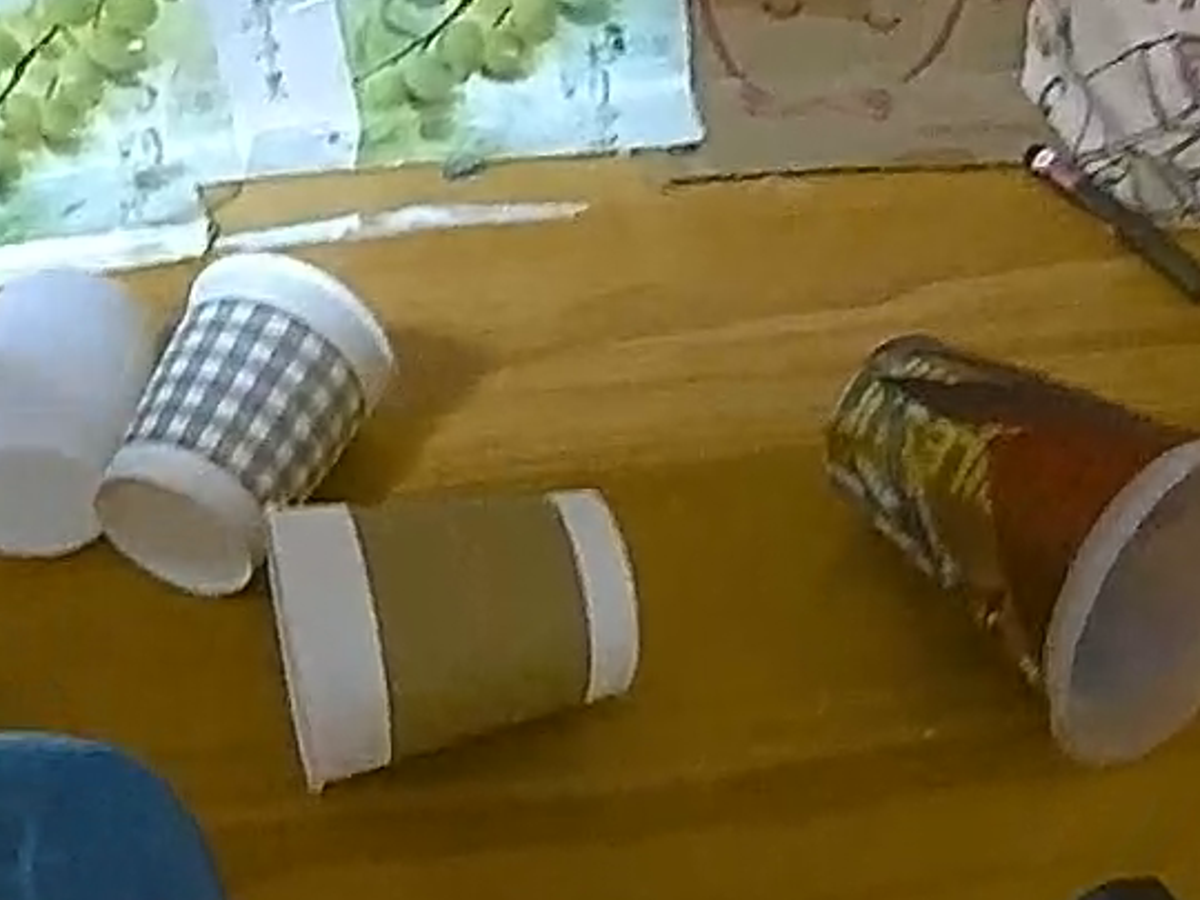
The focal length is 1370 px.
- If the checked cup at pixel (247,410) were knocked straight sideways toward the closer of the photo's left and right edges, which edge would it head for, left or right?
- Left.
- Is the right half of the image free of the white cup at pixel (36,410)?
- Yes.
- To group a napkin with the white cup at pixel (36,410), which side of the photo, right or left, should it be placed on?
- Left.
- From the camera's spot, on which side of the checked cup at pixel (247,410) should I tell someone to look for the brown-banded paper cup at pixel (458,632), left or right?
- Right.
- If a reach ended at the brown-banded paper cup at pixel (458,632) instead of the red patterned cup at pixel (1070,543), which way must the arm go to fix it, right or left?
- Right.
- Plotting raw top-origin pixel (x, y) centers on a standard y-up chart, which point sits nearer the chart's bottom, the white cup at pixel (36,410) or the brown-banded paper cup at pixel (458,632)?
- The white cup.
